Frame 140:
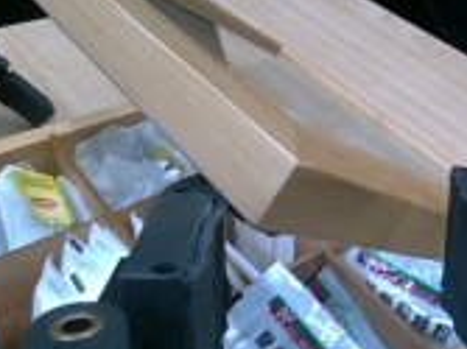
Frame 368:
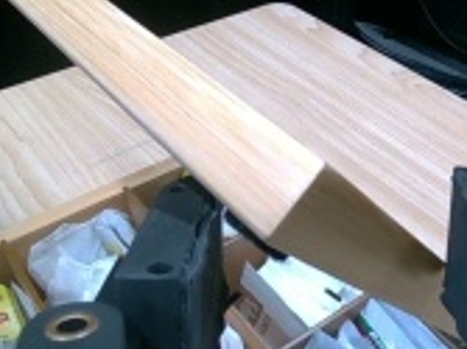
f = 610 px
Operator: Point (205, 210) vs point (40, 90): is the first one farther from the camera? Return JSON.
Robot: {"answer": false}
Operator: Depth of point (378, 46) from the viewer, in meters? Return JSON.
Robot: {"answer_m": 1.808}
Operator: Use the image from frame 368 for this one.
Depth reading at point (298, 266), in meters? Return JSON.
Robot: {"answer_m": 0.318}
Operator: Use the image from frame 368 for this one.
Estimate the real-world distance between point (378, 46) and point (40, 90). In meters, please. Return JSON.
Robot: {"answer_m": 1.416}
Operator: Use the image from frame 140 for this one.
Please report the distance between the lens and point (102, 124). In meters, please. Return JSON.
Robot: {"answer_m": 0.333}
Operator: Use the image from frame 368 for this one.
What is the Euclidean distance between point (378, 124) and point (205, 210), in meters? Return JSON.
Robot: {"answer_m": 0.448}
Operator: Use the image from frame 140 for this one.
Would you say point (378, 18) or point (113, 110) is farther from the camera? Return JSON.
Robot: {"answer": "point (378, 18)"}
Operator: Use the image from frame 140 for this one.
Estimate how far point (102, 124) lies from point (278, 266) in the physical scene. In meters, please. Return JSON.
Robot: {"answer_m": 0.139}
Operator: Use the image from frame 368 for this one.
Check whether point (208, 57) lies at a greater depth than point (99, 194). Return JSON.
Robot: {"answer": true}
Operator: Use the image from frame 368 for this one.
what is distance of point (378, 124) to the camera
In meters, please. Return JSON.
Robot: {"answer_m": 0.515}
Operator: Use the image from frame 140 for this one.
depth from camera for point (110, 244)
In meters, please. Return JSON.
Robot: {"answer_m": 0.261}
